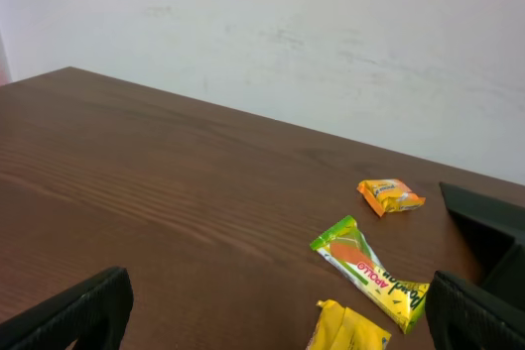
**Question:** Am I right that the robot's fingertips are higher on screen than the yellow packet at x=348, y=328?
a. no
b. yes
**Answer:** b

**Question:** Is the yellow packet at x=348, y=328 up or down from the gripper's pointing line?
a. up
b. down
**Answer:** b

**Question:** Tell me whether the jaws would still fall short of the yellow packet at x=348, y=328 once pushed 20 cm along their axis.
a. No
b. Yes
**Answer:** a

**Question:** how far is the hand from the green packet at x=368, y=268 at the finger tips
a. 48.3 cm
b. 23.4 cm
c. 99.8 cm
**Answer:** b

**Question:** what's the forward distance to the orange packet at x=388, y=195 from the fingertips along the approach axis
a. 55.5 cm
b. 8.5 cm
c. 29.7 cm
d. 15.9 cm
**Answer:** c

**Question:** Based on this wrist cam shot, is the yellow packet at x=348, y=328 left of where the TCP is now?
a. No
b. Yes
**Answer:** a

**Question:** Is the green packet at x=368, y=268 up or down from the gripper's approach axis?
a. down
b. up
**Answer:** a

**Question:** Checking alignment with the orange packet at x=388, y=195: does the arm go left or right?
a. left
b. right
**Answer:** b

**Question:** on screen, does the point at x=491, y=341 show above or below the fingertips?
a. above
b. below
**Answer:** b

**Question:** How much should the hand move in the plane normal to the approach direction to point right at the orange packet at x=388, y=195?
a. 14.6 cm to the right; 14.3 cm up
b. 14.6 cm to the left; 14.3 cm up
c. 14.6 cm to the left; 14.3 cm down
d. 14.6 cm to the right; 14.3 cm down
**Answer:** d

